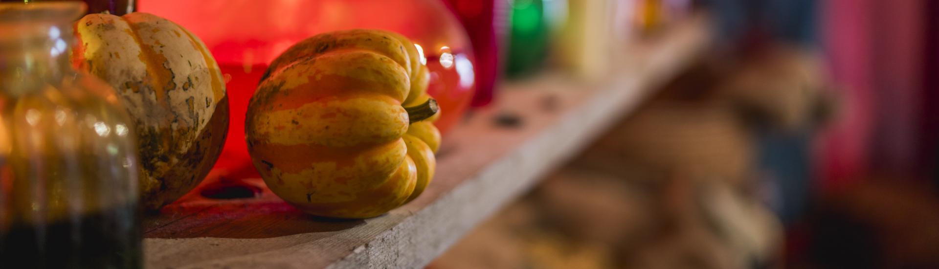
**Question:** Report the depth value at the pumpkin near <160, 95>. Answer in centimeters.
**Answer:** 51.1

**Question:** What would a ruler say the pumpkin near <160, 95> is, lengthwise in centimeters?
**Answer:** 9.0

